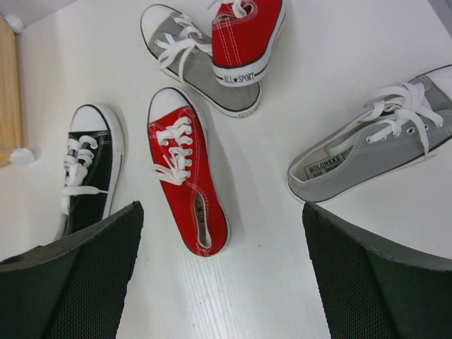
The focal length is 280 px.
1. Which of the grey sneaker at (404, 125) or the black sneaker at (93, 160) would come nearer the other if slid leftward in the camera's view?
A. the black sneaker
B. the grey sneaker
B.
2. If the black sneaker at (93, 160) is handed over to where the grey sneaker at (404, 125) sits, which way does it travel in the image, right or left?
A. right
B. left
A.
